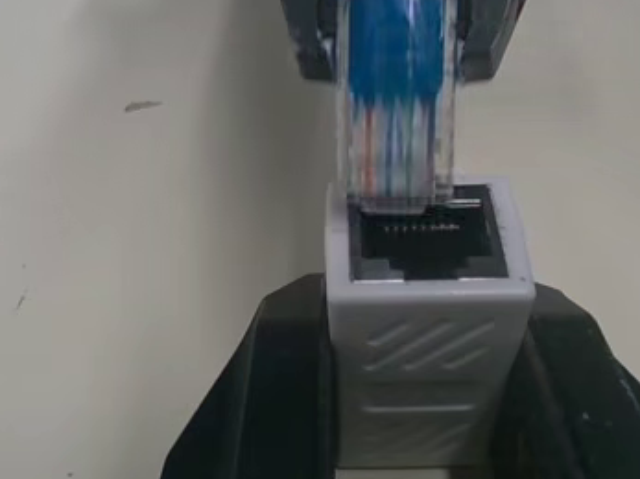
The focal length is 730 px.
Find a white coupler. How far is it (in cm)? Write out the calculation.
Pixel: (426, 317)
Edge pixels: (329, 331), (527, 318)
Span in pixels = √((527 − 329)² + (331 − 318)²) = 198 px
Physical span ≈ 2.0 cm
Depth = focal length × physical span ÷ span in pixels = 730 × 2.0 ÷ 198 = 7.4 cm
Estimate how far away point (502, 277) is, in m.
0.071
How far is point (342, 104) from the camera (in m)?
0.070
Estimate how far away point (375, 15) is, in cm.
6.7
